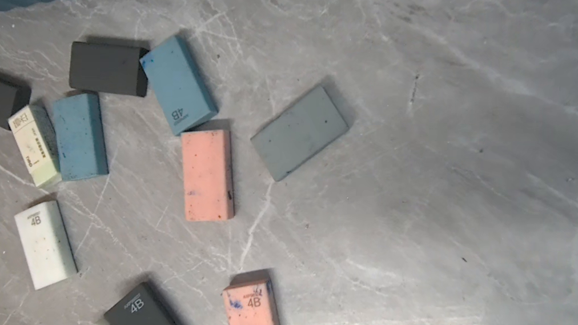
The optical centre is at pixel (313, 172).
[request] In cm, what is the displacement from the camera's optical center to the pink eraser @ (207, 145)? Use the axes x right, y down, z forward.
[reply] (-5.2, -0.9, 20.1)
